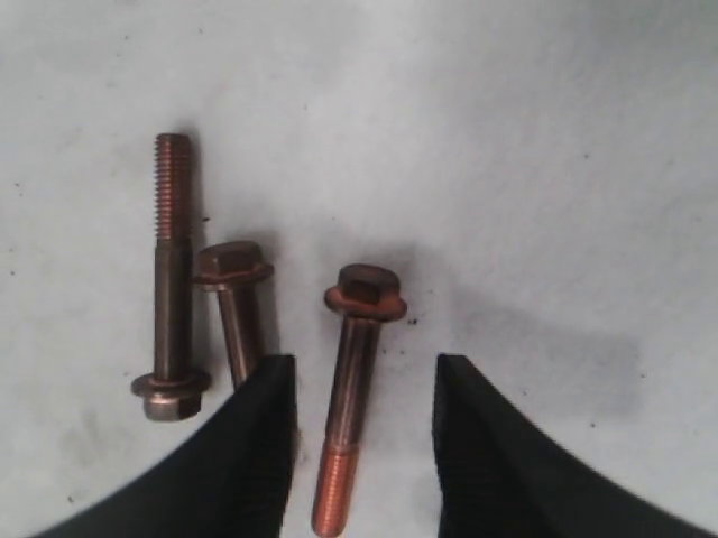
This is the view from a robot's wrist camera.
[INFO] range to the white cloth at <539, 168> (mm): 137
[INFO] true distance pixel <196, 163> to the neighbour bolt at <237, 304> (mm): 40
[INFO] the neighbour bolt at <237, 304> depth estimate (mm): 147
[INFO] pixel <508, 120>–the white cloth at <539, 168> distance (mm): 14
